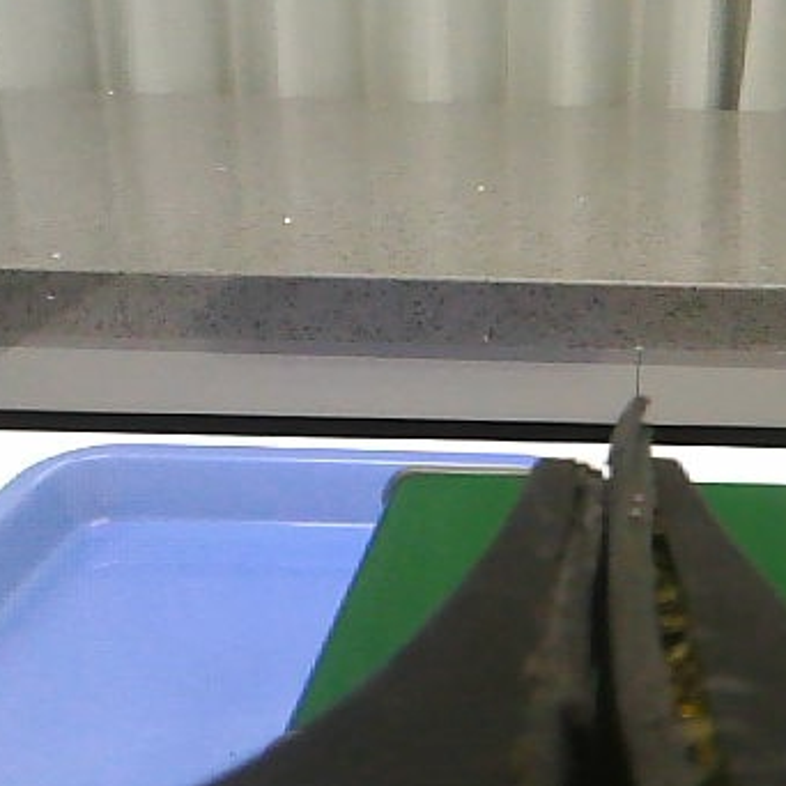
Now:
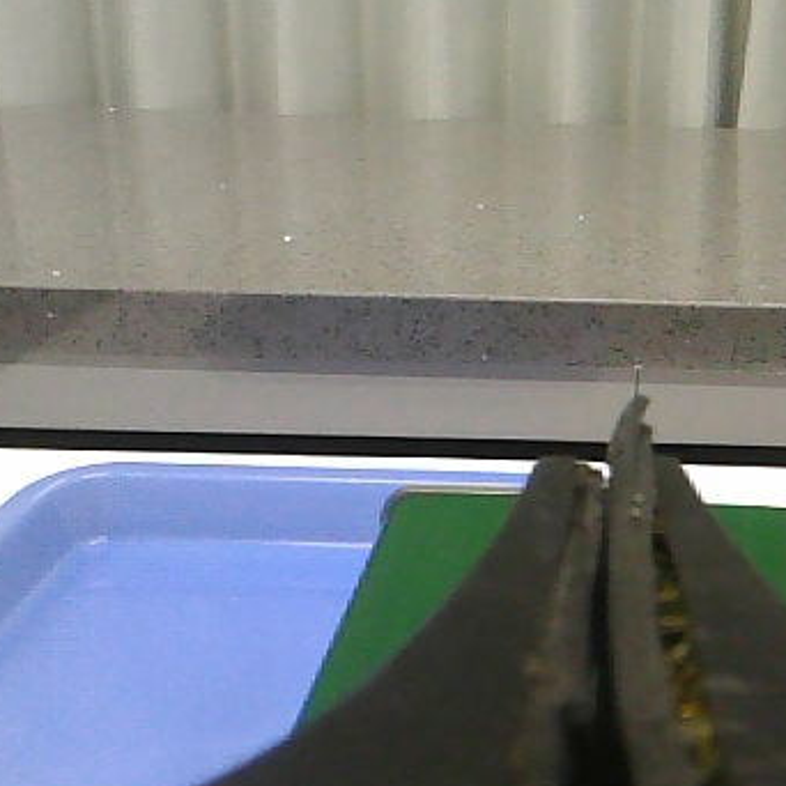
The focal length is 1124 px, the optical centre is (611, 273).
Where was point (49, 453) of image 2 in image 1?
[51, 435]
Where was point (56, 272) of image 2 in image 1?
[55, 254]
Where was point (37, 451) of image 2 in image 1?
[40, 433]
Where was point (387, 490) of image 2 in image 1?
[389, 471]
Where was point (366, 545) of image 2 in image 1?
[368, 526]
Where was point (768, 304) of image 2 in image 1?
[770, 285]
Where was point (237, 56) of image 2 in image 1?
[237, 39]
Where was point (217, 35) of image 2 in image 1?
[216, 18]
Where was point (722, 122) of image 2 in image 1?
[723, 105]
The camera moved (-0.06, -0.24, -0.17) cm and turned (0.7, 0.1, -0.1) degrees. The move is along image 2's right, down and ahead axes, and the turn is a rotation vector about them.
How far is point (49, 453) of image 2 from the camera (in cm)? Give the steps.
Match in image 1: (51, 435)
Lens distortion: small
Corrected for the turn = (51, 435) rotated by (-0.7, -0.1, 0.1) degrees = (47, 448)
Parallax in y = 448 - 453 = -5 px, too small to triangulate
Depth ~ 63.2 cm
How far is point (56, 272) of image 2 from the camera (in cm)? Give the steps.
Match in image 1: (55, 254)
Lens distortion: small
Corrected for the turn = (55, 254) rotated by (-0.7, -0.1, 0.1) degrees = (53, 267)
Parallax in y = 267 - 272 = -5 px, too small to triangulate
Depth ~ 63.7 cm
